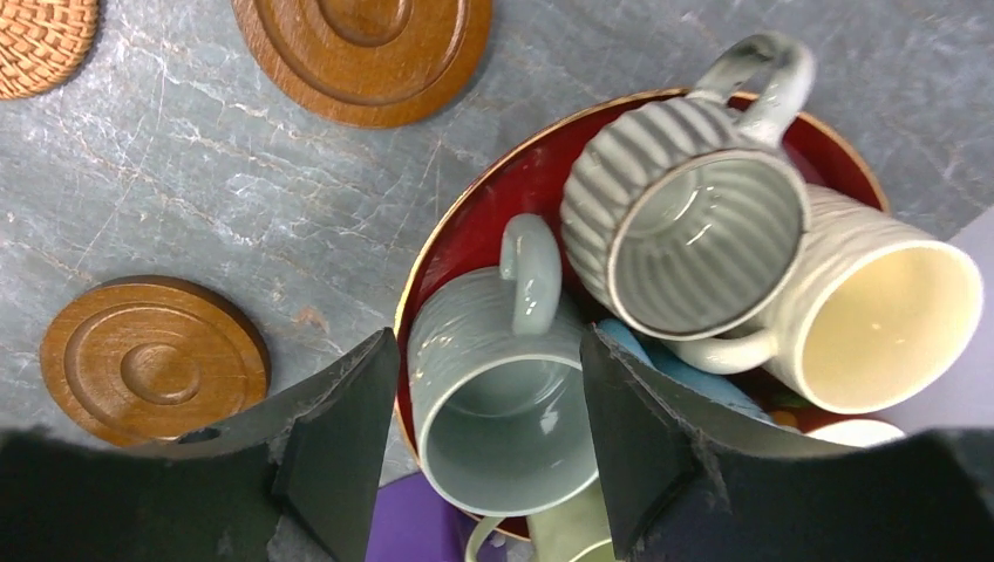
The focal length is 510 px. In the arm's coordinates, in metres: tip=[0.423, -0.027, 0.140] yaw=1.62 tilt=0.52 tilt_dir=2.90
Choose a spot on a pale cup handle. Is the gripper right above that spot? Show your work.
Pale cup handle: pixel (529, 251)
Where the gripper would land: (453, 226)
Error right in the image ≈ 0.026 m
Error up in the image ≈ 0.005 m (as if seen from straight overhead; perspective puts the point's pixel below the landing spot)
Image right, in the arm's axes = (cos(yaw), sin(yaw)) = (cos(1.62), sin(1.62)) = (-0.049, 0.999)
Image up, in the arm's axes = (-sin(yaw), cos(yaw)) = (-0.999, -0.049)
Move = error right * image right + error up * image up = 0.026 * (-0.049, 0.999) + 0.005 * (-0.999, -0.049) = (-0.006, 0.026) m
Target = tip + move = (0.423, -0.027) + (-0.006, 0.026) = (0.417, -0.001) m
Length of the move = sqrt((-0.006)^2 + 0.026^2) = 0.027 m
Lined up (within 0.02 m)? 0.027 >= 0.02, so no
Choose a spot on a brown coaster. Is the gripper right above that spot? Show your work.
Brown coaster: pixel (154, 350)
Where the gripper would land: (453, 226)
Error right in the image ≈ -0.160 m
Error up in the image ≈ -0.064 m
Image right, in the arm's axes = (cos(yaw), sin(yaw)) = (cos(1.62), sin(1.62)) = (-0.049, 0.999)
Image up, in the arm's axes = (-sin(yaw), cos(yaw)) = (-0.999, -0.049)
Move = error right * image right + error up * image up = -0.160 * (-0.049, 0.999) + (-0.064) * (-0.999, -0.049) = (0.072, -0.157) m
Target = tip + move = (0.423, -0.027) + (0.072, -0.157) = (0.495, -0.184) m
Length of the move = sqrt(0.072^2 + (-0.157)^2) = 0.173 m
Lined up (within 0.02 m)? 0.173 >= 0.02, so no
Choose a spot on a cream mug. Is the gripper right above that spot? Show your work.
Cream mug: pixel (864, 330)
Where the gripper would land: (453, 226)
Error right in the image ≈ 0.205 m
Error up in the image ≈ -0.048 m
Image right, in the arm's axes = (cos(yaw), sin(yaw)) = (cos(1.62), sin(1.62)) = (-0.049, 0.999)
Image up, in the arm's axes = (-sin(yaw), cos(yaw)) = (-0.999, -0.049)
Move = error right * image right + error up * image up = 0.205 * (-0.049, 0.999) + (-0.048) * (-0.999, -0.049) = (0.038, 0.207) m
Target = tip + move = (0.423, -0.027) + (0.038, 0.207) = (0.461, 0.180) m
Length of the move = sqrt(0.038^2 + 0.207^2) = 0.210 m
Lined up (within 0.02 m)? 0.210 >= 0.02, so no
